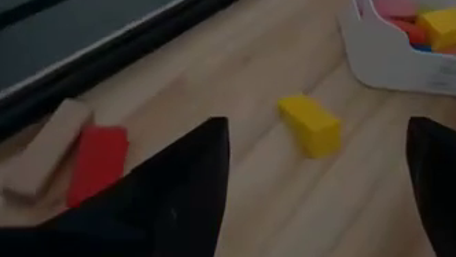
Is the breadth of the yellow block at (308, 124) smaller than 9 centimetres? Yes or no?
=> Yes
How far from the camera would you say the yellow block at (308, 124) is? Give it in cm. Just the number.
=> 35.9
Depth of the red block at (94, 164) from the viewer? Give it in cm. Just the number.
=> 30.1
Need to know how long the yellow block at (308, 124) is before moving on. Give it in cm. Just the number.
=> 5.8
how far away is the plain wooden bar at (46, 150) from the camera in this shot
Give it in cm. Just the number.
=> 30.2
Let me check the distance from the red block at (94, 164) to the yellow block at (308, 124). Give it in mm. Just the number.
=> 161
